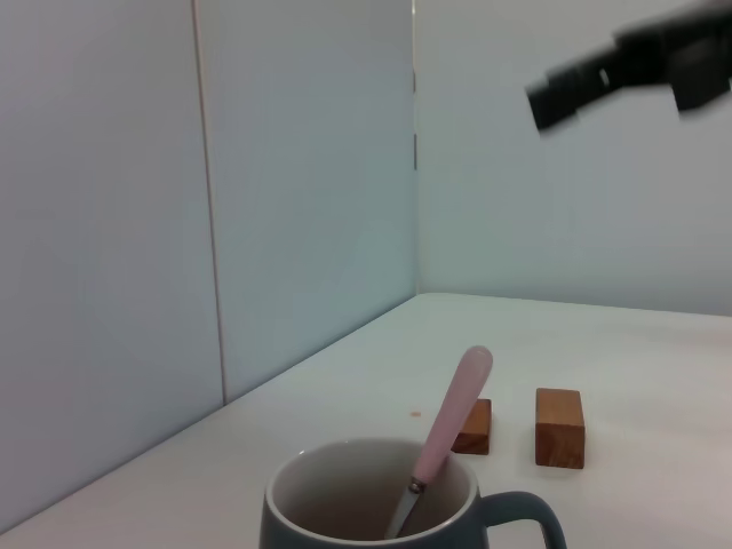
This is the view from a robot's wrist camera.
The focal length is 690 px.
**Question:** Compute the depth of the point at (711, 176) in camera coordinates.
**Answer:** 0.754 metres

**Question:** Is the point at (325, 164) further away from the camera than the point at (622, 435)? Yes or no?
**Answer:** Yes

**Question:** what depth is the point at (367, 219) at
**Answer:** 0.775 metres

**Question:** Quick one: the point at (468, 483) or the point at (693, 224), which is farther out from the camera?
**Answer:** The point at (693, 224)

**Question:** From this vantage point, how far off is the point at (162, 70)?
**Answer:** 0.480 metres

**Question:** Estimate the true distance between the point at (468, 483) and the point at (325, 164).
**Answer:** 0.473 metres

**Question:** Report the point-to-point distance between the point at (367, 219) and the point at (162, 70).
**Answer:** 0.337 metres

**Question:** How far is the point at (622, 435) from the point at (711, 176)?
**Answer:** 0.397 metres

